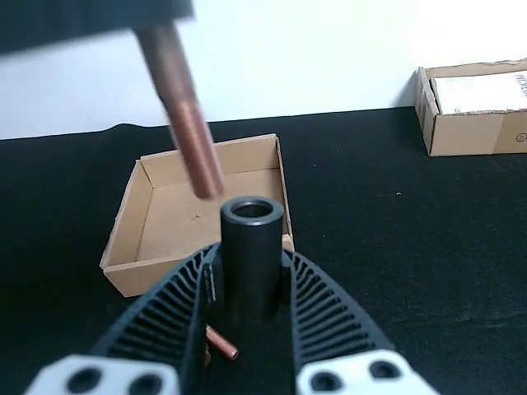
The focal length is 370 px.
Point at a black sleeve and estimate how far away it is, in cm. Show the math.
Position in the image: (251, 234)
Endpoints: (251, 196), (251, 320)
Size in pixels = 320 - 196 = 124 px
True size ≈ 4.0 cm
Depth = focal length × true size / size in pixels = 370 × 4.0 / 124 = 11.9 cm
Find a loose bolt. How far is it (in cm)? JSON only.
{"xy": [222, 342], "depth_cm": 27.7}
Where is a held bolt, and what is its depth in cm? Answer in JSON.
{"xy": [188, 123], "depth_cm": 9.2}
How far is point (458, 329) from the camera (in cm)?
25.8
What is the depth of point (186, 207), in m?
0.392
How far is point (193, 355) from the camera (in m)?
0.086
